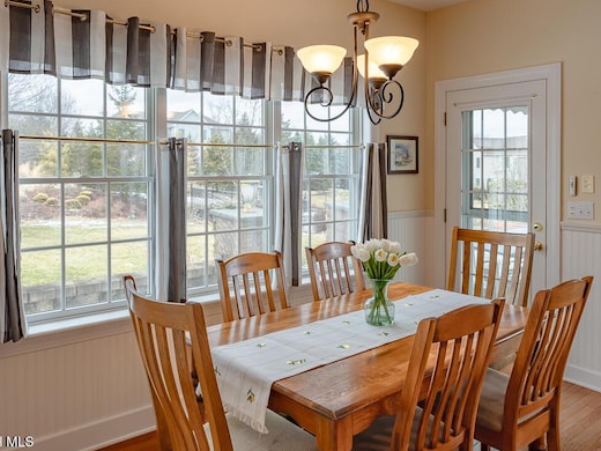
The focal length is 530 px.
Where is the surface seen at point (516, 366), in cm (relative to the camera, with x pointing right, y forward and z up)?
(78, 194, -51)

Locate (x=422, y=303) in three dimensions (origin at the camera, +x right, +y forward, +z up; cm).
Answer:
(60, 261, -38)

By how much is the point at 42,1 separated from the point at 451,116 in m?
3.02

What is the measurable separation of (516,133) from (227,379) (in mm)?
2950

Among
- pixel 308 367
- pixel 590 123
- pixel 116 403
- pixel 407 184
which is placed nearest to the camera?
pixel 308 367

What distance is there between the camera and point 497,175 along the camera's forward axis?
13.0 feet

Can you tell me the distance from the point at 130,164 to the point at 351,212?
5.78 ft

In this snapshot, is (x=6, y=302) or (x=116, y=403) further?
(x=116, y=403)

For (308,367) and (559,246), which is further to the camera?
(559,246)

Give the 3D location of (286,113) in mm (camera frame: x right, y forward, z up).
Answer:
(-98, 3526, 752)

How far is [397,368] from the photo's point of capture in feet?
5.93

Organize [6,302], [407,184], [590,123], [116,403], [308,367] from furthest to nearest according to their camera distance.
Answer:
[407,184] → [590,123] → [116,403] → [6,302] → [308,367]

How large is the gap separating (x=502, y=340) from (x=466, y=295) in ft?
2.25

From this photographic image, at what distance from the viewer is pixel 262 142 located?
3.39m

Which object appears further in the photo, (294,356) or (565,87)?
(565,87)

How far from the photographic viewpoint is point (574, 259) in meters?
3.55

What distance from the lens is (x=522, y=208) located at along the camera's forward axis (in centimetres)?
383

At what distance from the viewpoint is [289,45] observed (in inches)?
135

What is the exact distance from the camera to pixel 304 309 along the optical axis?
2.52m

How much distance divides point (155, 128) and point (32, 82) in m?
0.65

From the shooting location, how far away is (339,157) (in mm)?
3891

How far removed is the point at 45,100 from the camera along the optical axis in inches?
101

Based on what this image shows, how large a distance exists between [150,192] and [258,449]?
1634 millimetres
